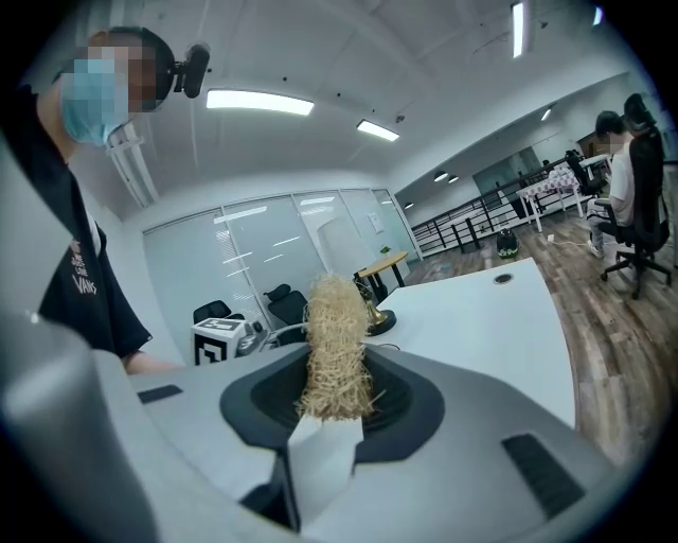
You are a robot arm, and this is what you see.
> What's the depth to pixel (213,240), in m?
Approx. 1.79 m.
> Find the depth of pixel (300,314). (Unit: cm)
Approx. 174 cm.
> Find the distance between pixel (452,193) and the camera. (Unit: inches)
Approx. 189 in.
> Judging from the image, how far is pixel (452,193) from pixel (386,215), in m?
Approx. 3.39 m.
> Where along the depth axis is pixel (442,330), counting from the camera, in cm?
Approx. 34 cm.
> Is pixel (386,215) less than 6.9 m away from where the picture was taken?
Yep.
